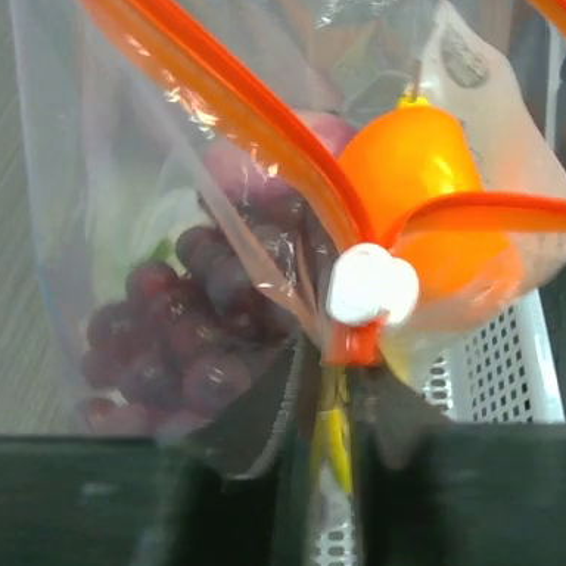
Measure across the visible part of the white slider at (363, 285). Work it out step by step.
True span ≈ 1.8 cm
Endpoints: (329, 285), (419, 285)
Apparent span = 419 − 329 = 90 px
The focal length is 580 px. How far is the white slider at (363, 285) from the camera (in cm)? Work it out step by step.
Depth = focal length × true span / apparent span = 580 × 1.8 / 90 = 11.6 cm
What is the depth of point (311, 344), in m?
0.128
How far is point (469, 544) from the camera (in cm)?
3.1
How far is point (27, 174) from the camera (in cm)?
55.7
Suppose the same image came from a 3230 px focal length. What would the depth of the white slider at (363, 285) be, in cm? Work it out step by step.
Depth = focal length × true span / apparent span = 3230 × 1.8 / 90 = 64.6 cm
